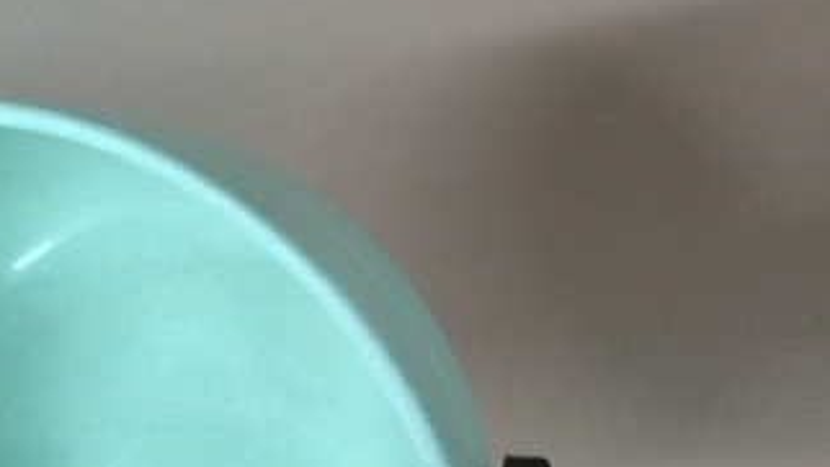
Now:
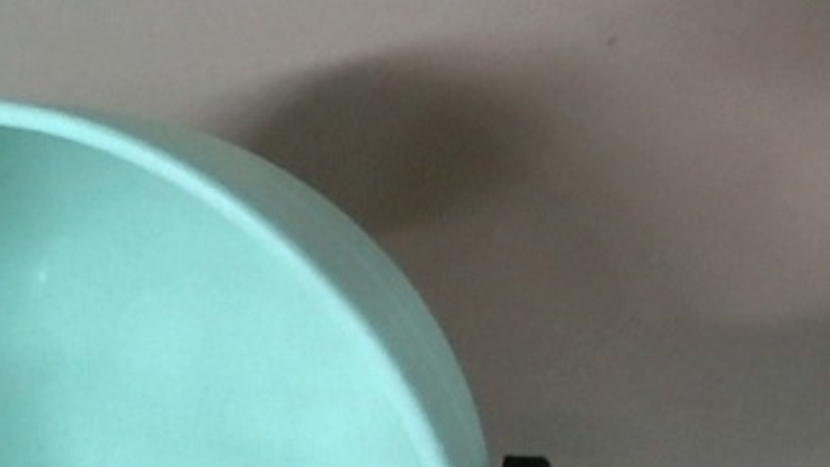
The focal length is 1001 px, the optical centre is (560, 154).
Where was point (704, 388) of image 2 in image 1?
out of view
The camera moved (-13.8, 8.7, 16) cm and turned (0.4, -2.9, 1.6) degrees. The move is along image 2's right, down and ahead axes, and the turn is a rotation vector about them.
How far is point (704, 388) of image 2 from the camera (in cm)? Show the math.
Same point in image 1: out of view, so can't triangulate
Depth ≈ 20.6 cm
